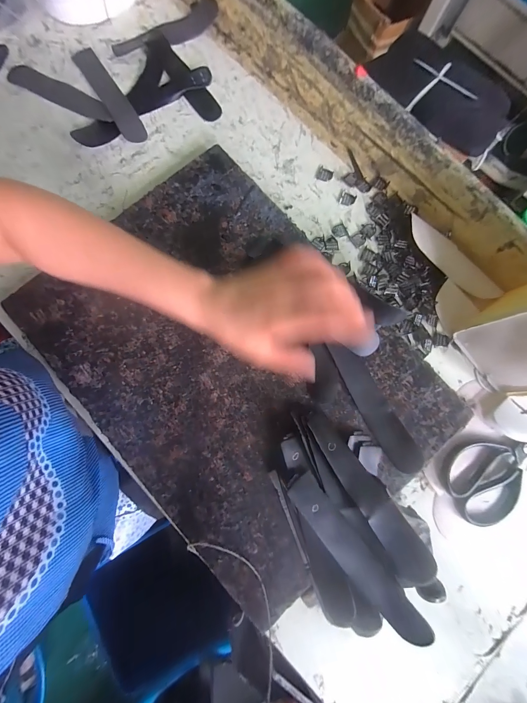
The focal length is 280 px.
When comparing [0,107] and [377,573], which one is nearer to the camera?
[377,573]

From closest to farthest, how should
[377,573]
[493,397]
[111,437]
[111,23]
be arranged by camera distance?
1. [377,573]
2. [111,437]
3. [493,397]
4. [111,23]

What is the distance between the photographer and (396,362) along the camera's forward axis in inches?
14.26

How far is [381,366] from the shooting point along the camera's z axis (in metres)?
0.360

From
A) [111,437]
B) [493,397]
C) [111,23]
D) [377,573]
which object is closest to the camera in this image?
[377,573]

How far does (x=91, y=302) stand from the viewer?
34.8cm

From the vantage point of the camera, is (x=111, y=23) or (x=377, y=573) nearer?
(x=377, y=573)

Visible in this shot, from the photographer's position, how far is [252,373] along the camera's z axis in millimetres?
350

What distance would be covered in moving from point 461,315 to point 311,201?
0.875ft

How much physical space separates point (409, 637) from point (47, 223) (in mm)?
520

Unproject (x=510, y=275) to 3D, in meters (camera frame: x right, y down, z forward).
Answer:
(0.326, -0.102, 0.375)

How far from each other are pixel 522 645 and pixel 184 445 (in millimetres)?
494

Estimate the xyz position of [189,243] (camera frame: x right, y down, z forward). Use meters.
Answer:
(-0.100, -0.145, 0.363)

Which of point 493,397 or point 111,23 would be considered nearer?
point 493,397

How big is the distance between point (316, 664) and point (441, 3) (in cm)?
180.4

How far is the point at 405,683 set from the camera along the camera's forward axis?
1.108ft

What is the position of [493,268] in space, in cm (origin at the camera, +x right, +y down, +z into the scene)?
(31.3, -11.4, 38.5)

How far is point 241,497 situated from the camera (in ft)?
1.088

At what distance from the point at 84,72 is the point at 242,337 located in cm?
51.5

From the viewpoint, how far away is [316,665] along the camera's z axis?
0.334 meters

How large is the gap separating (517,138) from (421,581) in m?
1.836

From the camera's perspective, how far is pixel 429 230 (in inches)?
15.15

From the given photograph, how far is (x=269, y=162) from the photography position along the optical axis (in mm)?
412
